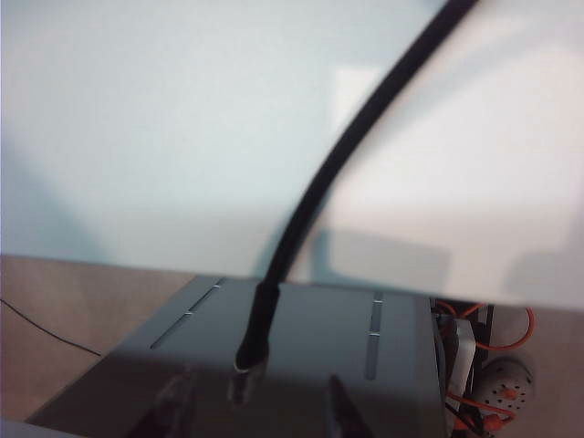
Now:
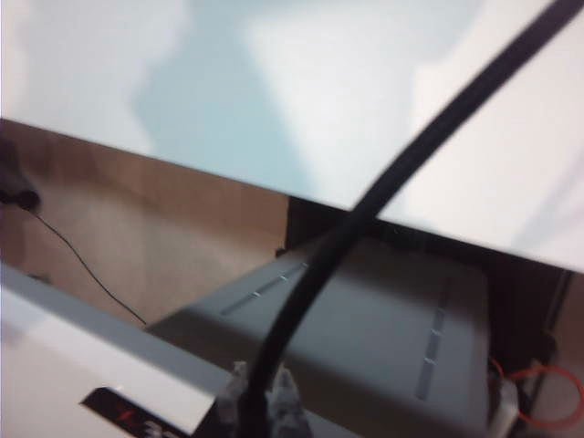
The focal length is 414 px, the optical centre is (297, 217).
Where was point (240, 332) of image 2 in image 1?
[174, 363]
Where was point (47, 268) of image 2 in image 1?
out of view
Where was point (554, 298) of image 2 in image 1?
hidden
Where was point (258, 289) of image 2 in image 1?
[190, 307]
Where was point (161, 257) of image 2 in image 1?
[99, 287]
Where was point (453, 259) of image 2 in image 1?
hidden
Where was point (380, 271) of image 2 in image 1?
hidden
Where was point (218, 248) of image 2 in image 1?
hidden
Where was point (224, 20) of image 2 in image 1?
out of view
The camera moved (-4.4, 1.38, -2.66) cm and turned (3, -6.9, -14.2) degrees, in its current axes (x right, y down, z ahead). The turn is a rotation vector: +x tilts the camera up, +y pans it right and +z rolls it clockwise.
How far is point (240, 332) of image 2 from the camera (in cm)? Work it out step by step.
Same point in image 1: (174, 363)
Lens distortion: small
With the camera's turn undone = (174, 363) rotated by (-3, 6.9, 14.2) degrees = (191, 354)
Parallax in x = 191 - 240 = -49 px
Pixels from centre = 191 - 297 = -106 px
Depth = (focal length · move right - pixels from centre · move ahead) / parallax = (414 · (-4.4) - (-106) · (-2.66)) / (-49) = (-1821.6 - 281.96) / (-49) = -2103.56 / (-49) = 42.9 cm
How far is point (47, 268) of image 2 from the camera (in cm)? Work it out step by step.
Same point in image 1: out of view, so can't triangulate
Depth by eye ≈ 165.0 cm
